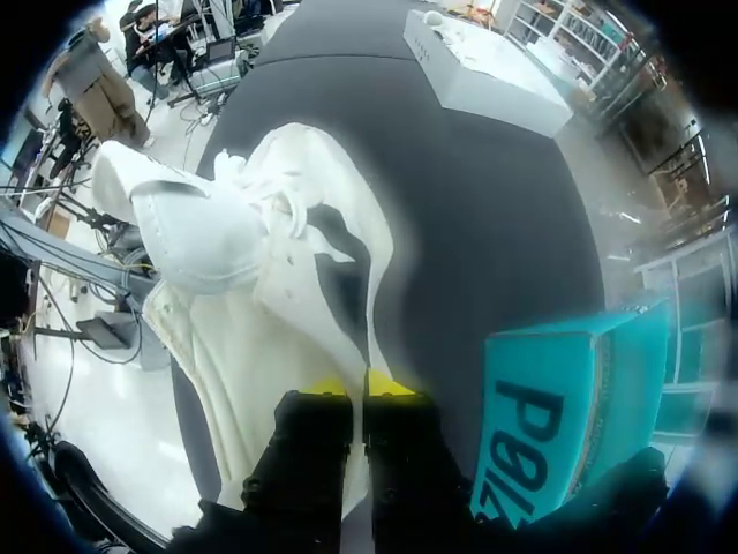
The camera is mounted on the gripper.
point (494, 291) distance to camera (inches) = 10.6
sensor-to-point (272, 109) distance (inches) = 12.4
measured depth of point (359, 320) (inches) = 9.7
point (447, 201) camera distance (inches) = 11.4
